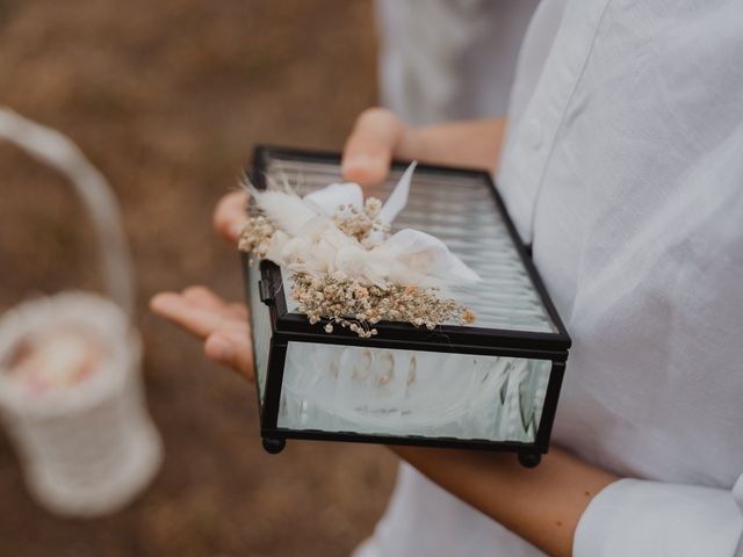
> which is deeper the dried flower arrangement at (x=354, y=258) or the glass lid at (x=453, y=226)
Between the dried flower arrangement at (x=354, y=258) and the glass lid at (x=453, y=226), the greater distance from the camera belongs to the glass lid.
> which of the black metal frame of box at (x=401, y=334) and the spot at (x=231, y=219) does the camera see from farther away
Given the black metal frame of box at (x=401, y=334) and the spot at (x=231, y=219), the farther one from the lens is the spot at (x=231, y=219).
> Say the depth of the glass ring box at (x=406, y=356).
The glass ring box at (x=406, y=356) appears at a camera distance of 0.630 m.
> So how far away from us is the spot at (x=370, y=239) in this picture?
From the look of it, the spot at (x=370, y=239) is 0.639 m from the camera.
